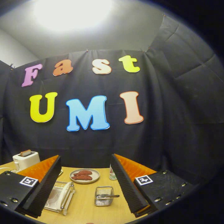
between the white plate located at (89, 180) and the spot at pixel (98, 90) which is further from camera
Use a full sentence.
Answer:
In terms of distance to the camera, between the white plate located at (89, 180) and the spot at pixel (98, 90) the larger belongs to the spot at pixel (98, 90).
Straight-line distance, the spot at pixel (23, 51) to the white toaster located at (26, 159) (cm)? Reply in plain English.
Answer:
Straight-line distance, the spot at pixel (23, 51) to the white toaster located at (26, 159): 239.8 centimetres.
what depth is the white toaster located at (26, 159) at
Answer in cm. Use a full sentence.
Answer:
The white toaster located at (26, 159) appears at a camera distance of 40.3 centimetres.
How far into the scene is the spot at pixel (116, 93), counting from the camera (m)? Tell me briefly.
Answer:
The depth of the spot at pixel (116, 93) is 0.866 metres.
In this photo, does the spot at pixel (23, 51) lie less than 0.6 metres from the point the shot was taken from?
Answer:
No.
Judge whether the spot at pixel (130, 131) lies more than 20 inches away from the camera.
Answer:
Yes.
